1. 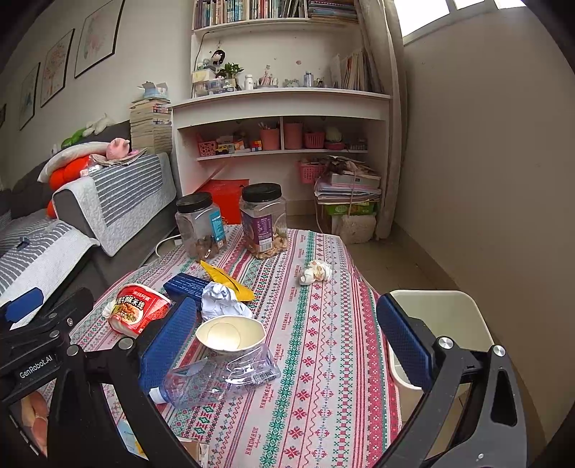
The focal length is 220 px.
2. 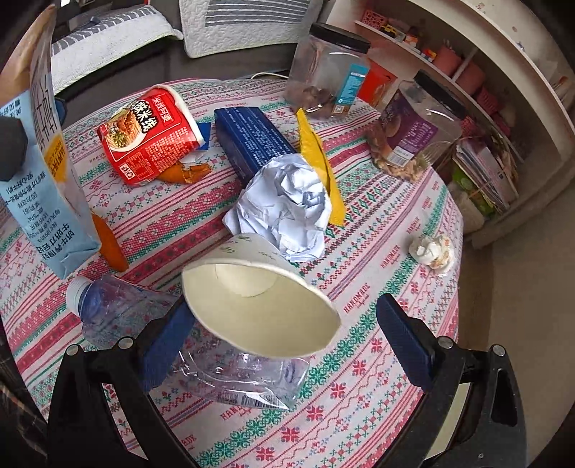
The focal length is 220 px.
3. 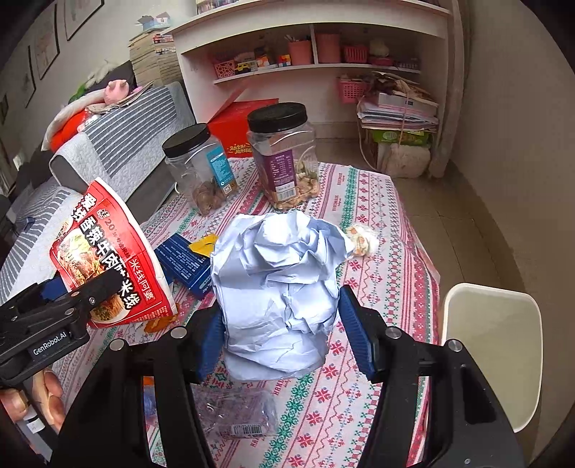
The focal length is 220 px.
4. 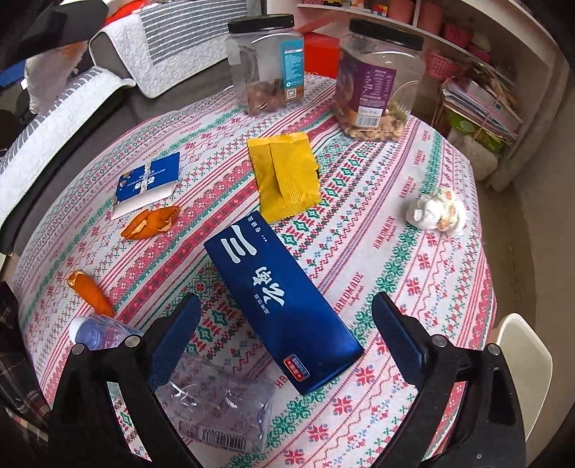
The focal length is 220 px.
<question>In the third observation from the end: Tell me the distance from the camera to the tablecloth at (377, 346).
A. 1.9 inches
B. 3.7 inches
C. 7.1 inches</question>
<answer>C.</answer>
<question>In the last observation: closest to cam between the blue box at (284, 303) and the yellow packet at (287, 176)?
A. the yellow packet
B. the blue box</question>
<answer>B.</answer>
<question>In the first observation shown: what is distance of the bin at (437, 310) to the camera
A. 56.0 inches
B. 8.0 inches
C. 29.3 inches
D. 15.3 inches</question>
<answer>D.</answer>
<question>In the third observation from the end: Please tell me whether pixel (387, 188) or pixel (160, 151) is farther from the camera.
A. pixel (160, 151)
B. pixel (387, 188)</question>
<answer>B.</answer>
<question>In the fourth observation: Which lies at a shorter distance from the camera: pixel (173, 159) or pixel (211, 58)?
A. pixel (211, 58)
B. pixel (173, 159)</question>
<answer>B.</answer>
